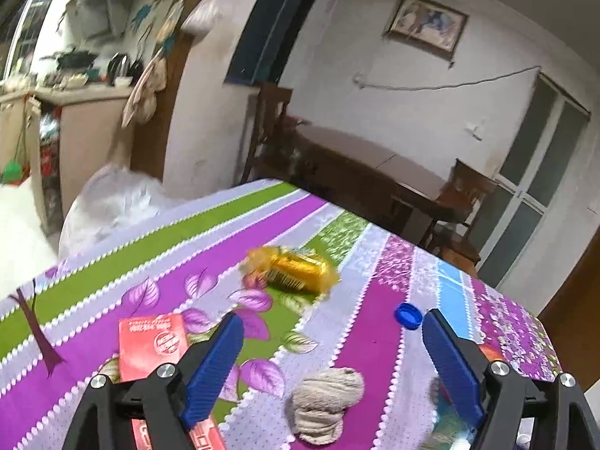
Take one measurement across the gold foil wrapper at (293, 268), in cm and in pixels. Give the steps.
Physical size ≈ 4.7 cm
Endpoints: (290, 289), (296, 249)
Apparent size = √((296 - 290)² + (289 - 249)²) = 40 px
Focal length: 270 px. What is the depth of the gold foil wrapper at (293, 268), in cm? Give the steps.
Depth = focal length × physical size / apparent size = 270 × 4.7 / 40 = 31.7 cm
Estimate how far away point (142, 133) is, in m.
1.083
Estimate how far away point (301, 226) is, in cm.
45.1
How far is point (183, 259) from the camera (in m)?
0.274
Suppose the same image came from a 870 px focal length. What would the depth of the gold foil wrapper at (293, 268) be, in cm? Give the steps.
Depth = focal length × physical size / apparent size = 870 × 4.7 / 40 = 102.2 cm
